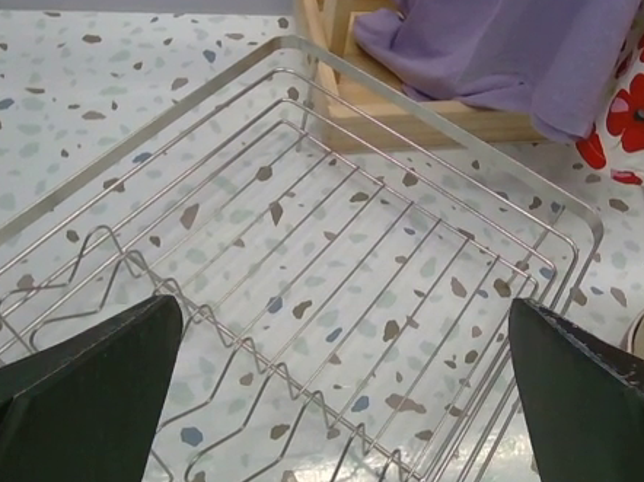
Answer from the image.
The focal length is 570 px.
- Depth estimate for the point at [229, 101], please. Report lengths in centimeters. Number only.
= 57.9
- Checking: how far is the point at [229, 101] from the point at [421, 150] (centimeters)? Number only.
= 20.2
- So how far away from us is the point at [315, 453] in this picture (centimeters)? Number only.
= 40.4
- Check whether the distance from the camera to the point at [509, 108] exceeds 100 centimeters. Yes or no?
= no
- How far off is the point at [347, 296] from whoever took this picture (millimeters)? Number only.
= 473
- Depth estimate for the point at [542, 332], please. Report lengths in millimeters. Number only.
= 119
